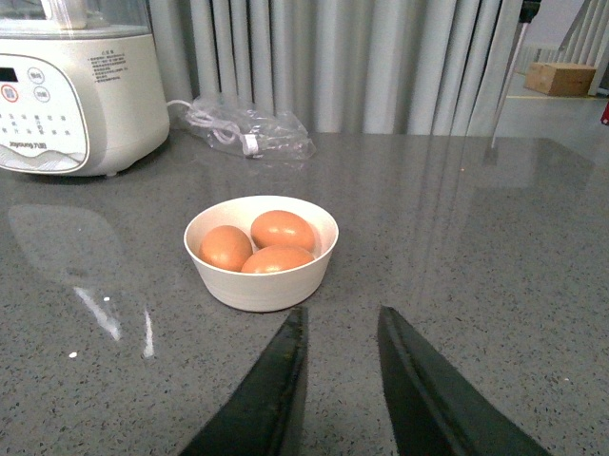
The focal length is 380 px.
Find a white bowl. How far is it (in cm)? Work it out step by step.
Position in the image: (271, 292)
Endpoints: (189, 254), (330, 254)
Size in pixels = 330 − 189 = 141 px
True size ≈ 10.6 cm
Depth = focal length × true size / size in pixels = 380 × 10.6 / 141 = 28.6 cm
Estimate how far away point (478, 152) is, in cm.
61.4
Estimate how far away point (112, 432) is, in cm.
20.4
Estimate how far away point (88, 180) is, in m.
0.497
